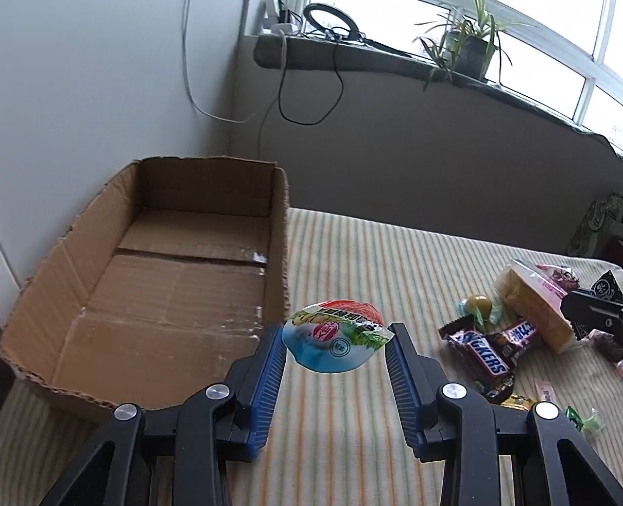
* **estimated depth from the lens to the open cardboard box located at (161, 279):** 10 inches
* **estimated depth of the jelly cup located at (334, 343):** 4 inches
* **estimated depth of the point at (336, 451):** 6 inches
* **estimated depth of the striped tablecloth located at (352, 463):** 6 inches
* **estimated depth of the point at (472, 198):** 29 inches
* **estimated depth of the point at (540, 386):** 8 inches
